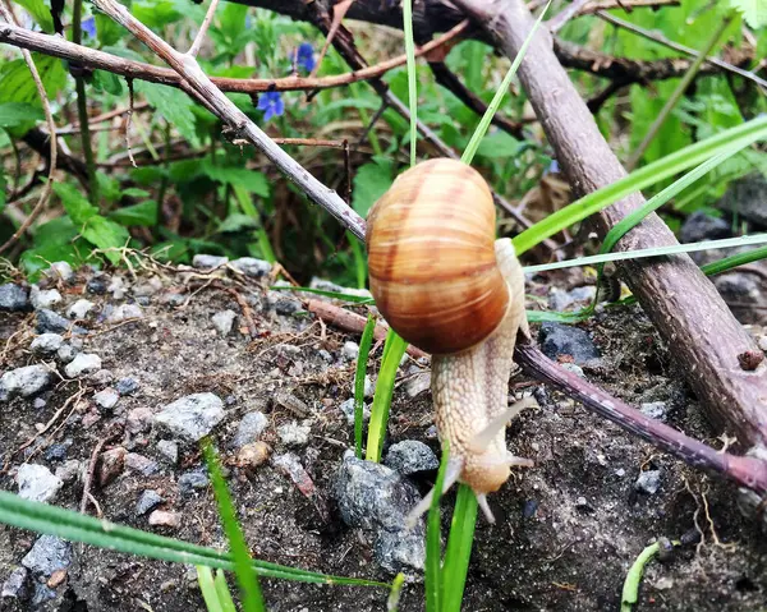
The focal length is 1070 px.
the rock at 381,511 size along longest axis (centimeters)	2.9
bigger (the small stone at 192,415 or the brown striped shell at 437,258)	brown striped shell
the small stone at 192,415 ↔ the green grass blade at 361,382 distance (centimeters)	4.4
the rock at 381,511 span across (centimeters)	1.6
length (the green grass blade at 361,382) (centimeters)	3.2
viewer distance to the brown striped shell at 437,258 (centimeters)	21.0
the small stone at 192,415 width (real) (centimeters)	1.1
